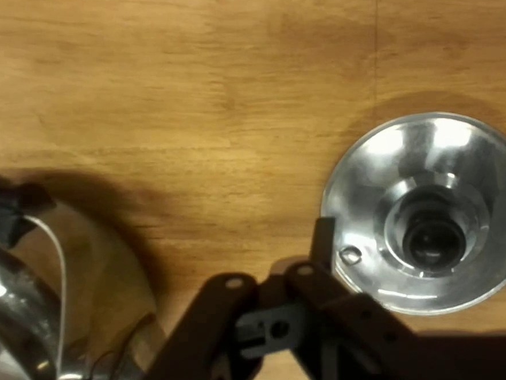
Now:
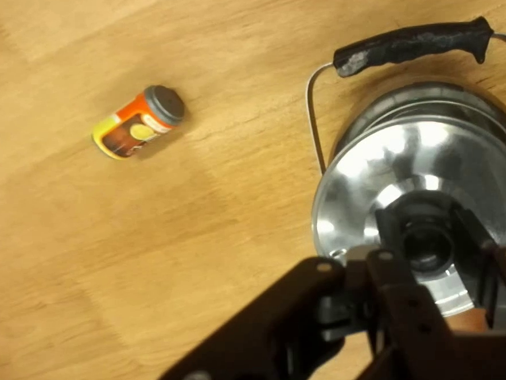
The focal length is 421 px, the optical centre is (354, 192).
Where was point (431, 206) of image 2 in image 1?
moved
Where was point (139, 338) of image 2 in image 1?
out of view
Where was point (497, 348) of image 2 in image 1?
on the gripper
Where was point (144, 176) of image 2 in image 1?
out of view
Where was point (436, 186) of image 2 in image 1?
moved
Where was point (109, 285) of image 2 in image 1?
out of view
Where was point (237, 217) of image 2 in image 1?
out of view
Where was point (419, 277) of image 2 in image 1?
moved
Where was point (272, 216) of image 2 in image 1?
out of view
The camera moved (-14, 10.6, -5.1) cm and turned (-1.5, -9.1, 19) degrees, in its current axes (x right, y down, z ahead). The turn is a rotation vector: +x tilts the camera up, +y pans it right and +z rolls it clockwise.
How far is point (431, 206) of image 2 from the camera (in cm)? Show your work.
Match in image 1: it moved, so can't triangulate
Depth ≈ 16.7 cm
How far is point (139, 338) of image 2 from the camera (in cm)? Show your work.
Match in image 1: out of view, so can't triangulate
Depth ≈ 36.3 cm
